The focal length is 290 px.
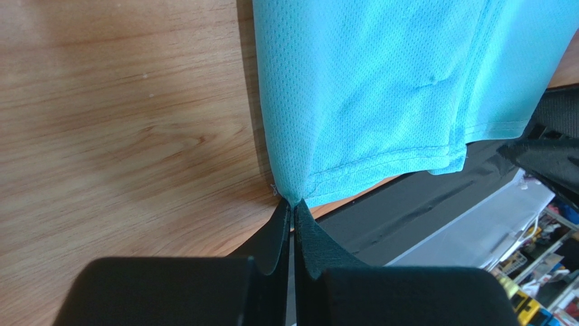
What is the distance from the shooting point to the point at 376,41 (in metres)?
0.117

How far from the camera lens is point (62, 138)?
0.081 meters

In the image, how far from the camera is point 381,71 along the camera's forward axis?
12.7 centimetres

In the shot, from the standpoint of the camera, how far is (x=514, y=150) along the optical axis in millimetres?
196

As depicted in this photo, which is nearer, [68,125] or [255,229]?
[68,125]

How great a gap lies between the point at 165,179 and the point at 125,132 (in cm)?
2.4

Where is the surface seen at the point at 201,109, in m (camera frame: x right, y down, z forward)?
(-0.031, -0.019, 0.098)

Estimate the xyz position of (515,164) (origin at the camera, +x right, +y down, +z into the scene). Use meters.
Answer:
(0.155, -0.001, 0.203)

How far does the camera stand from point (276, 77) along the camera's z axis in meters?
0.101

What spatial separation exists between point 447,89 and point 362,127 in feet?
0.181

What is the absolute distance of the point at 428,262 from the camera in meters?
0.366

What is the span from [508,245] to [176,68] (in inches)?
30.12

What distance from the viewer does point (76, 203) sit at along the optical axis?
93mm

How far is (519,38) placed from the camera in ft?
0.554

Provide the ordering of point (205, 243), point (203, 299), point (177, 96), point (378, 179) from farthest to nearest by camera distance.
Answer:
1. point (378, 179)
2. point (205, 243)
3. point (177, 96)
4. point (203, 299)

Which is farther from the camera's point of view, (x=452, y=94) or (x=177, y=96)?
(x=452, y=94)

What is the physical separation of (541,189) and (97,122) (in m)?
0.656
